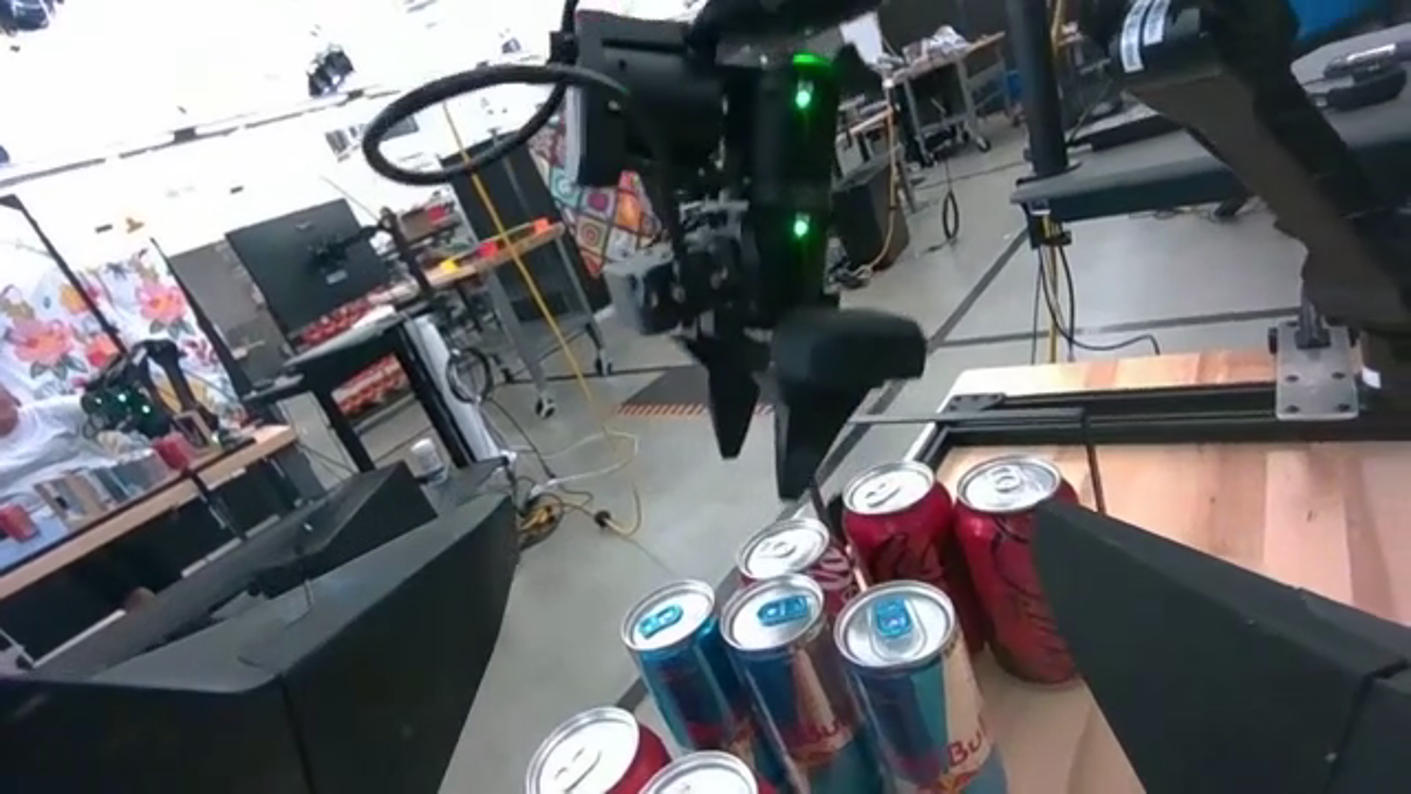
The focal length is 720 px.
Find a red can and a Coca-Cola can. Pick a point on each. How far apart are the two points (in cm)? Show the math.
Red can: pixel (1006, 486), depth ≈ 37.8 cm
Coca-Cola can: pixel (790, 548), depth ≈ 40.1 cm
Offset across the image ≈ 11.8 cm
Depth offset = 40.1 - 37.8 = 2.3 cm
Straight-line distance = √(offset across the image² + depth offset²) = √(11.8² + 2.3²) = 12.0 cm
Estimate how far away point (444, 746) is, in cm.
8.5
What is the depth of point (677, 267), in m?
0.315
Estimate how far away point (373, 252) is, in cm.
314.3
